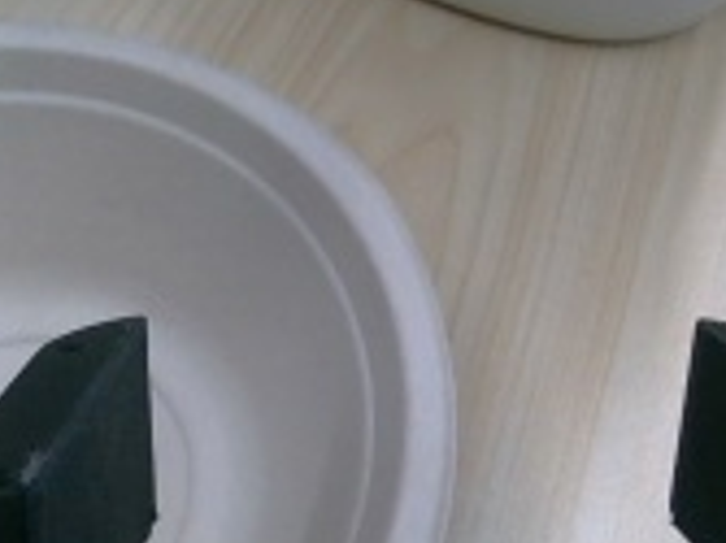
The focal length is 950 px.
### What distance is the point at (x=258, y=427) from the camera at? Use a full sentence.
From where the picture was taken, the point at (x=258, y=427) is about 17.0 centimeters away.

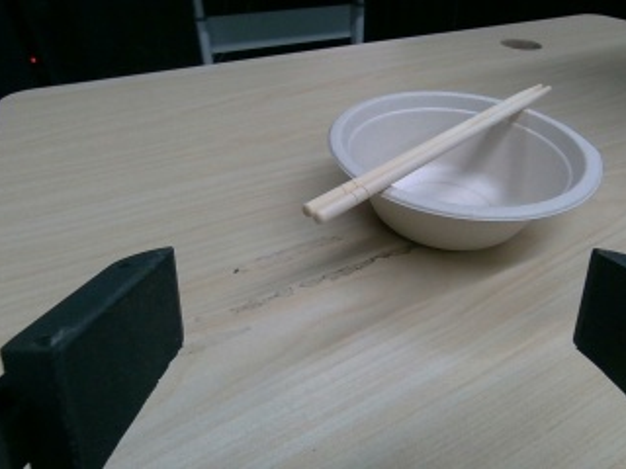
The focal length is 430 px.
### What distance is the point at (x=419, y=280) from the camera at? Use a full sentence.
From where the picture was taken, the point at (x=419, y=280) is about 20.0 centimeters away.

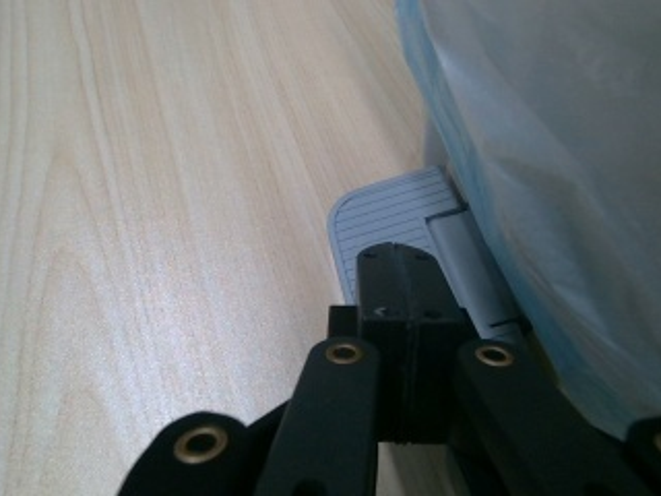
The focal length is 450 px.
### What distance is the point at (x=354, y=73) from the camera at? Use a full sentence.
From where the picture was taken, the point at (x=354, y=73) is about 17.6 centimeters away.

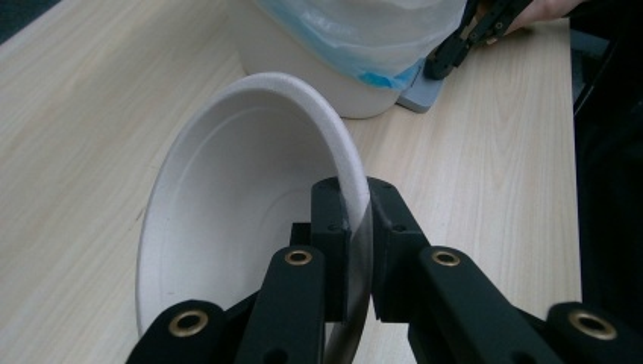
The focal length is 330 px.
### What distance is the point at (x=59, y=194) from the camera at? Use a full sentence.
From where the picture was taken, the point at (x=59, y=194) is about 27.1 centimeters away.

